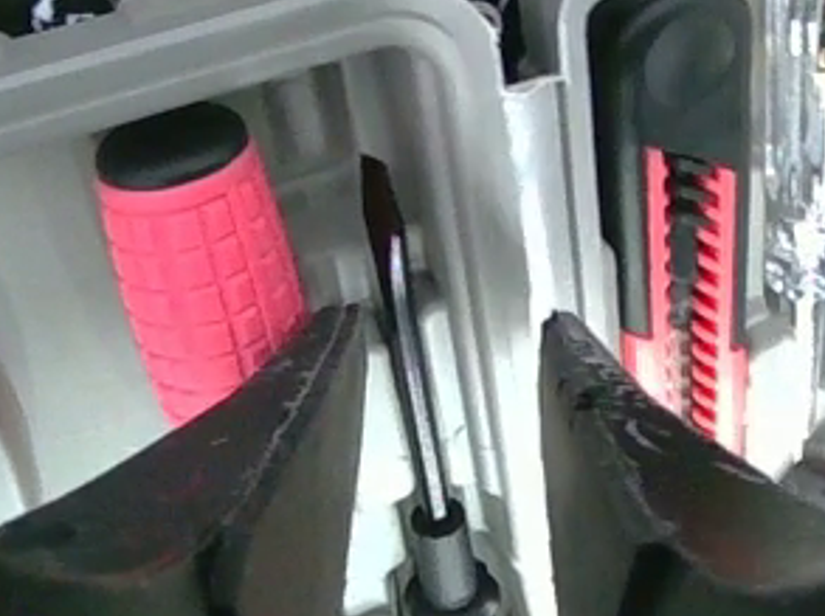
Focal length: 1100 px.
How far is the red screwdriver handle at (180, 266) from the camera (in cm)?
13.4
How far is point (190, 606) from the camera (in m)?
0.05
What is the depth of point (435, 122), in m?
0.14
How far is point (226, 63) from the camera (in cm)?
12.1
